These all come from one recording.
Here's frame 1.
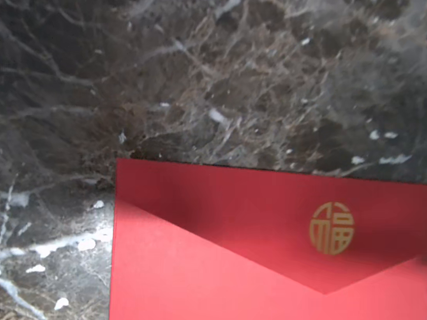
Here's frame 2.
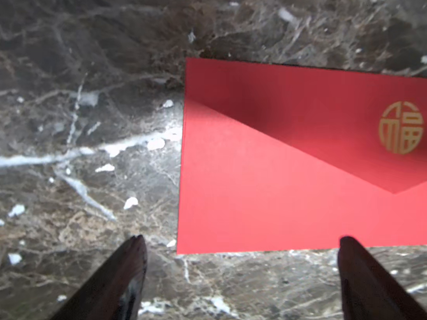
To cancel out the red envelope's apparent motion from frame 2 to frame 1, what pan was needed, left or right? Left
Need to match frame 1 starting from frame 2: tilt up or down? Up
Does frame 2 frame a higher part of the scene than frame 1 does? No
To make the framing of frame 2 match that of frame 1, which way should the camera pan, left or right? Right
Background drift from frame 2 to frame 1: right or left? Left
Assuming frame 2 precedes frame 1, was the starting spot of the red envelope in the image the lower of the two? No
